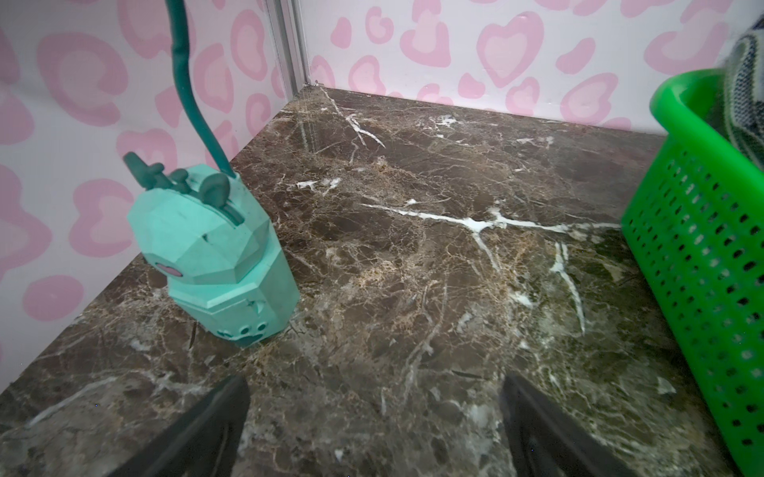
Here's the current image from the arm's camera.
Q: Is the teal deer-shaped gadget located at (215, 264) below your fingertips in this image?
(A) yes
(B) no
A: (B) no
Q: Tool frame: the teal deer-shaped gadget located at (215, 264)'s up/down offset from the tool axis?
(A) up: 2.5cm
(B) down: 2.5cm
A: (A) up: 2.5cm
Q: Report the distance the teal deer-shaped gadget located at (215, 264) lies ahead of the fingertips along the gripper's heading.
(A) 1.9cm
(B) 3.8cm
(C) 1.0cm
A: (B) 3.8cm
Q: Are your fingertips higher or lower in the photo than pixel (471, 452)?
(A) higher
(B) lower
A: (A) higher
